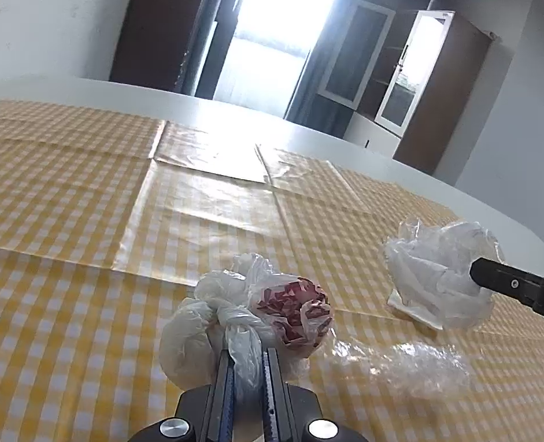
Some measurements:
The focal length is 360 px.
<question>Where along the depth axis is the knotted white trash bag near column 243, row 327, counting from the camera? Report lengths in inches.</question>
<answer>4.8 inches</answer>
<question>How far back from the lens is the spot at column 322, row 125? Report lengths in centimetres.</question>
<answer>345.5 centimetres</answer>
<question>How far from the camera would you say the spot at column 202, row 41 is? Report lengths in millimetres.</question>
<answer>2955 millimetres</answer>
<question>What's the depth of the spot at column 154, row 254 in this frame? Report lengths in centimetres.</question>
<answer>31.4 centimetres</answer>
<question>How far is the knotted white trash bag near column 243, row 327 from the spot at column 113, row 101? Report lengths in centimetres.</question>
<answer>80.4 centimetres</answer>
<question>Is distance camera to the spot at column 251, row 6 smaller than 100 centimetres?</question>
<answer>no</answer>
